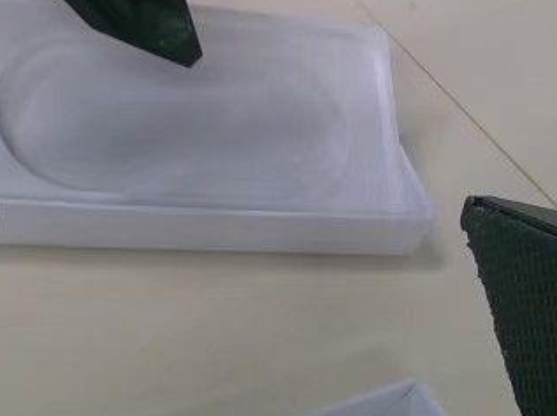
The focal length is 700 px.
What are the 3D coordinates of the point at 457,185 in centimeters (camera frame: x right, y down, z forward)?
(6.9, -0.9, 28.5)

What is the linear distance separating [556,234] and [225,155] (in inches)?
6.45

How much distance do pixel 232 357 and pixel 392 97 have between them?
5.03 inches

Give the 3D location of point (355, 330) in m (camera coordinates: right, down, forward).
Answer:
(0.023, 0.038, 0.222)

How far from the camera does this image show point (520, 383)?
9.2 cm

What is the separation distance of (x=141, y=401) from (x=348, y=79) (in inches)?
5.85

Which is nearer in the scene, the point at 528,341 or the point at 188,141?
the point at 528,341

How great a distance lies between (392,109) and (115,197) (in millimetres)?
117

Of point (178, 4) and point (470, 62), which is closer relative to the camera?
point (178, 4)

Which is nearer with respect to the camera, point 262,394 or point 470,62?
point 262,394

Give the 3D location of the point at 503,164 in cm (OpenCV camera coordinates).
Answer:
(9.2, -1.9, 30.4)

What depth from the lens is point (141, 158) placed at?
0.229m

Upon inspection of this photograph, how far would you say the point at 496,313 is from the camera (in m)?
0.099

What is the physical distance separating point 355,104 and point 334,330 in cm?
9.3

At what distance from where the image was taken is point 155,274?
0.211 m

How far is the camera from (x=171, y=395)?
19.0 cm

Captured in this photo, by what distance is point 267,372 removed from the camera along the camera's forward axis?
0.667 ft

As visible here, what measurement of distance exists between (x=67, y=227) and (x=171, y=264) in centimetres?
3.4

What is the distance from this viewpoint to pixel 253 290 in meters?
0.220

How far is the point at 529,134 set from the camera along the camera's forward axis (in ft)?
1.063

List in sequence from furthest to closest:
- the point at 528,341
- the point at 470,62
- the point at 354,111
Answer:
the point at 470,62 → the point at 354,111 → the point at 528,341

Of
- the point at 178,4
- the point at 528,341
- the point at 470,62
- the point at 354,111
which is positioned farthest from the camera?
the point at 470,62

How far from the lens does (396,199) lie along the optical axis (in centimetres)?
25.4
